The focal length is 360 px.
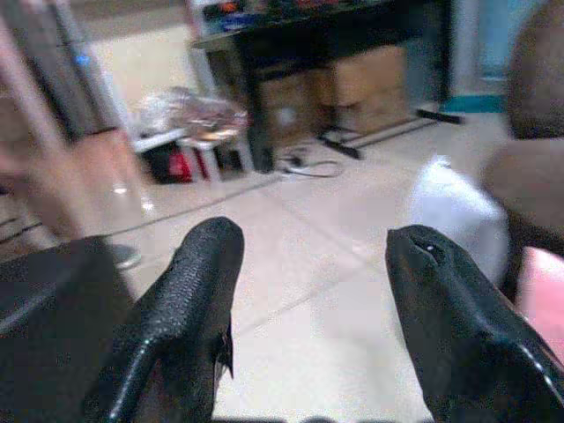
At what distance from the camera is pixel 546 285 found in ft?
1.560

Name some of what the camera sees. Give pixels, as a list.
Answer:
- dark shelving (336, 44)

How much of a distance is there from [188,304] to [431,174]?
0.704 meters

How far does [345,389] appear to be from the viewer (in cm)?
76.0

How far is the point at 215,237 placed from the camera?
0.085 m

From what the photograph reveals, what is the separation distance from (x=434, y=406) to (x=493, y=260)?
1.891 feet

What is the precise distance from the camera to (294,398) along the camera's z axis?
0.767 m

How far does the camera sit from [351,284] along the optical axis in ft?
3.368

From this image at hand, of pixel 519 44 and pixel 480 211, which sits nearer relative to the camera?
pixel 480 211

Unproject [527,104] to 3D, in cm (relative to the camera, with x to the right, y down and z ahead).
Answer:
(49.3, -22.1, 73.3)

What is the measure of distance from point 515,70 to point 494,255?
0.424m

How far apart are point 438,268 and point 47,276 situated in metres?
0.944

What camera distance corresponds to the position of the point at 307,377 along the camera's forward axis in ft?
2.637

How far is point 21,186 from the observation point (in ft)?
3.592

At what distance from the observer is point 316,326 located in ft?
3.017

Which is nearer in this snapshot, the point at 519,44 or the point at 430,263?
the point at 430,263

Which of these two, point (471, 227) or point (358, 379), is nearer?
point (471, 227)

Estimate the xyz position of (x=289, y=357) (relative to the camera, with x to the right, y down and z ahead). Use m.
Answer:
(0.005, 0.349, 0.859)
